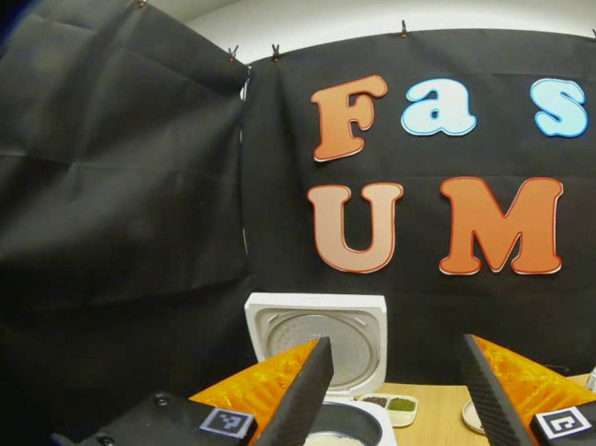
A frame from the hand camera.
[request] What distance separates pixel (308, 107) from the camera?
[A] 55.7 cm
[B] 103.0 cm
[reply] [B]
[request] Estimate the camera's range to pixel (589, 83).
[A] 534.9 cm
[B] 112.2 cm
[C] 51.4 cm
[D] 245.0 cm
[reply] [C]
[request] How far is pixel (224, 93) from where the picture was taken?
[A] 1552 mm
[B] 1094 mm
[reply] [B]
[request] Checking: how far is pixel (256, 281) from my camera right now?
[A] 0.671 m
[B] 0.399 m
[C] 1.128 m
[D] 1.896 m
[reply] [C]
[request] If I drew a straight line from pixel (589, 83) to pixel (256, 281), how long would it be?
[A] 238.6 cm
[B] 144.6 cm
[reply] [B]
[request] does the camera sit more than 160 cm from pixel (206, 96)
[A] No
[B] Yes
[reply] [A]
